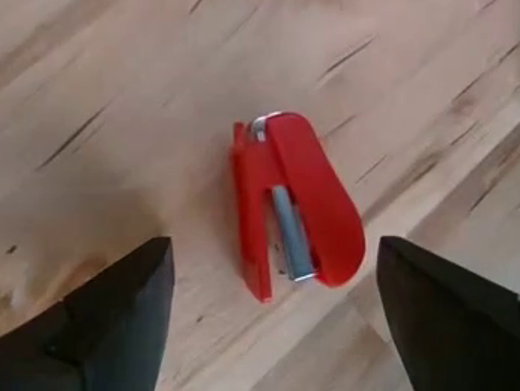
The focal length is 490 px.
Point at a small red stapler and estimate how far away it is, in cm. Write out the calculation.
Location: (295, 208)
Opposite edges: (289, 112), (306, 279)
Apparent size = sqrt((306 - 289)^2 + (279 - 112)^2) = 168 px
Real size: about 3.6 cm
Depth = focal length * real size / apparent size = 490 * 3.6 / 168 = 10.5 cm
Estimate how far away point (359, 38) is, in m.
0.125
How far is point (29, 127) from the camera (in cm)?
10.3
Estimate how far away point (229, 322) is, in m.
0.115
